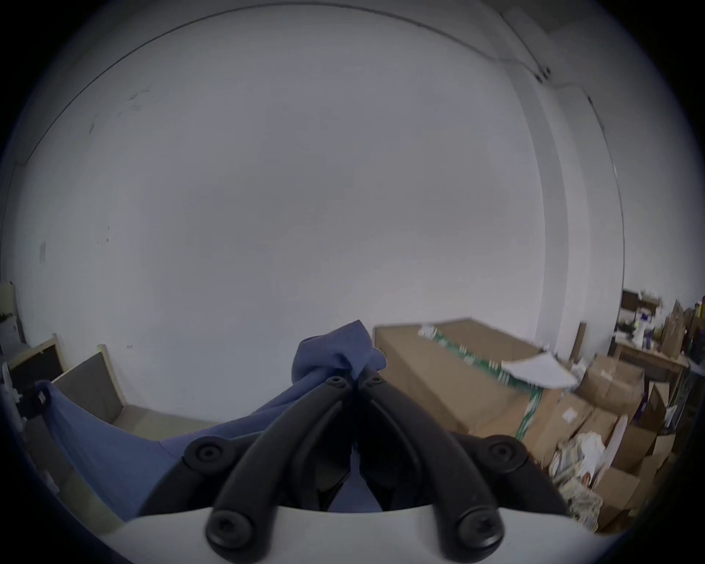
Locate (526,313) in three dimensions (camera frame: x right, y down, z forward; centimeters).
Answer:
(128.5, 22.9, 117.5)

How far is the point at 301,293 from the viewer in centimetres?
80.1

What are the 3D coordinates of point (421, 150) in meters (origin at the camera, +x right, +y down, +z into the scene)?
(0.332, -0.635, 0.839)

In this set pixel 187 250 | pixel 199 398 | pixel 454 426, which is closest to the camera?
pixel 454 426

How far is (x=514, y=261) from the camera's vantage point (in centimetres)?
107.1

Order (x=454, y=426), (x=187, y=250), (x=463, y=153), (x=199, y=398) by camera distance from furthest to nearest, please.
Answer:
(x=463, y=153), (x=199, y=398), (x=187, y=250), (x=454, y=426)

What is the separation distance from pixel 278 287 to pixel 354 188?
502 mm

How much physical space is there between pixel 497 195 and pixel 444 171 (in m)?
0.42

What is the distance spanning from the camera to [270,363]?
31.57 inches

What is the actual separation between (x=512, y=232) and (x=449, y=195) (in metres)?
0.55

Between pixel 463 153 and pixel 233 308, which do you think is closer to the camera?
pixel 233 308

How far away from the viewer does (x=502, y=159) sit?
964mm

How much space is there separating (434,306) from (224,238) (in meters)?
0.97

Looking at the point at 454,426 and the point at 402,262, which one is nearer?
the point at 454,426

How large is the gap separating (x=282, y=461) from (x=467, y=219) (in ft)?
3.78

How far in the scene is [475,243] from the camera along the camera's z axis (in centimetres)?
97.1

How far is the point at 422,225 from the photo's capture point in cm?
88.5

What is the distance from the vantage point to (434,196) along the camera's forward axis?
88.2cm

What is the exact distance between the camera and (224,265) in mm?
714

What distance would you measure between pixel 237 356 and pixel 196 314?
0.25 m

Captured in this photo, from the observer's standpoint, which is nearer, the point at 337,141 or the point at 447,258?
the point at 337,141

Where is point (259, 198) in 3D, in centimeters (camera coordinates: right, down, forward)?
(-36.2, -32.6, 71.4)

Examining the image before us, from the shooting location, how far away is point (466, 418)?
0.33m
